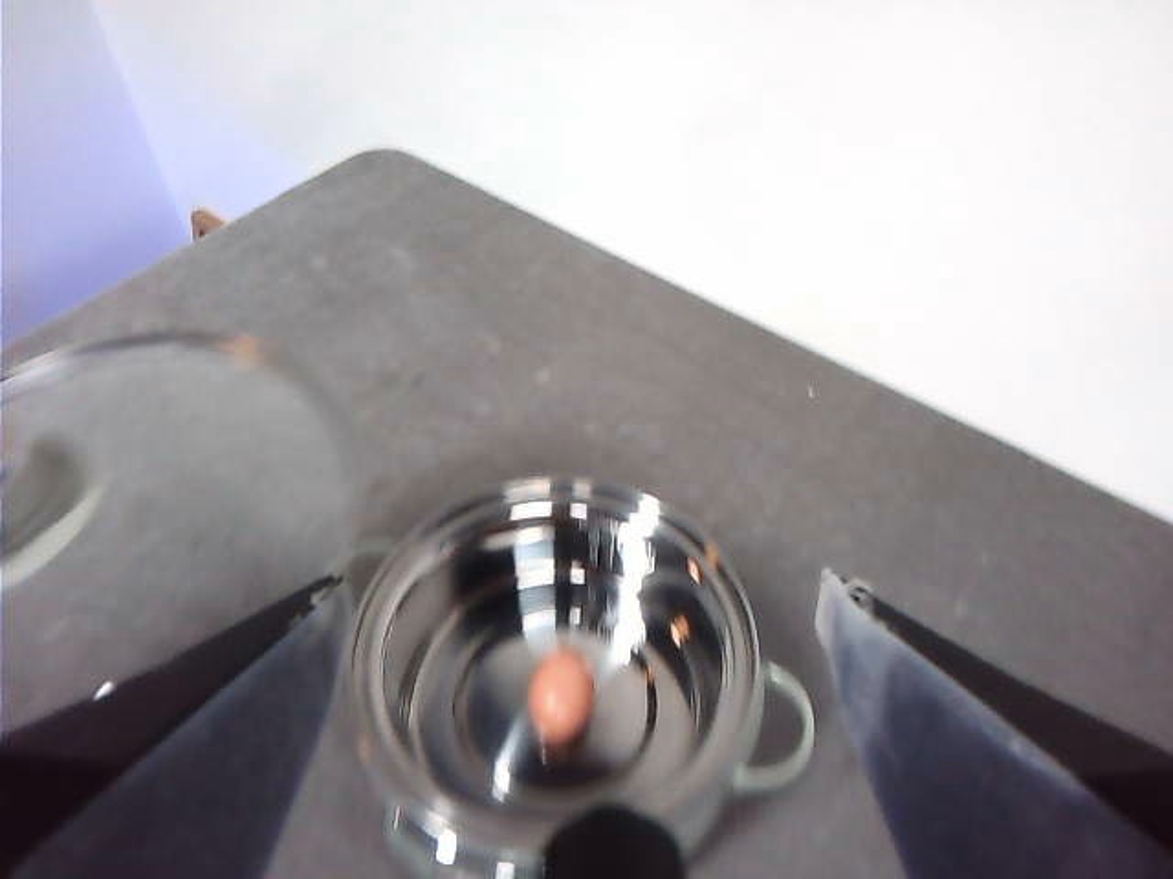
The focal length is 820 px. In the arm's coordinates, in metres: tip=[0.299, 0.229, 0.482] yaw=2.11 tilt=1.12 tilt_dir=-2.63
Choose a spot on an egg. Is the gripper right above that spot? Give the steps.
Egg: at (563, 694)
Spot straight below the gripper: below the image
Error right in the image ≈ 0.003 m
Error up in the image ≈ 0.152 m
Image right, in the arm's axes = (cos(yaw), sin(yaw)) = (cos(2.11), sin(2.11)) = (-0.513, 0.858)
Image up, in the arm's axes = (-sin(yaw), cos(yaw)) = (-0.858, -0.513)
Move = error right × image right + error up × image up = 0.003 × (-0.513, 0.858) + 0.152 × (-0.858, -0.513) = (-0.132, -0.075) m
Goal = tip + move = (0.299, 0.229) + (-0.132, -0.075) = (0.167, 0.154) m
Distance to move = √((-0.132)² + (-0.075)²) = 0.152 m
Lined up (within 0.02 m)? 0.152 ≥ 0.02, so no
